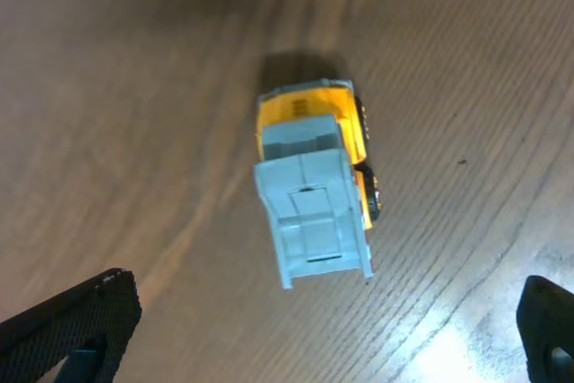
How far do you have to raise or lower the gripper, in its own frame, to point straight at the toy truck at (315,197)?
Down by 25 mm
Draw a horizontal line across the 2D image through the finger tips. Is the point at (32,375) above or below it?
Below
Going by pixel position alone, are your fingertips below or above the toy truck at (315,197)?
Below
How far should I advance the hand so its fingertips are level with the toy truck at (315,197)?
Approximately 93 mm
